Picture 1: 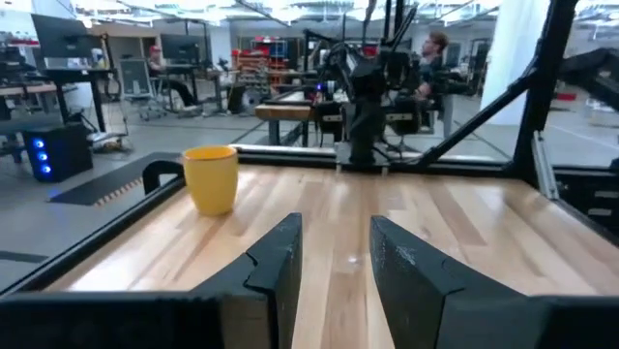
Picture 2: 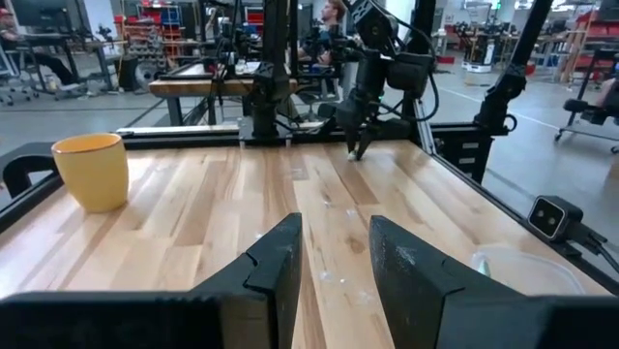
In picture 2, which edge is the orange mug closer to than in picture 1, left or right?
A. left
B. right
A. left

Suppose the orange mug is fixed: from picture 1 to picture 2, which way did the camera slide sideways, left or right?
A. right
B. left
A. right

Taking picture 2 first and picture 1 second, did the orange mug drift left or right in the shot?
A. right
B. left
A. right

